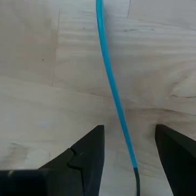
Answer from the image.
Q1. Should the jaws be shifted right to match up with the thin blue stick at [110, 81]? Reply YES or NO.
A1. NO

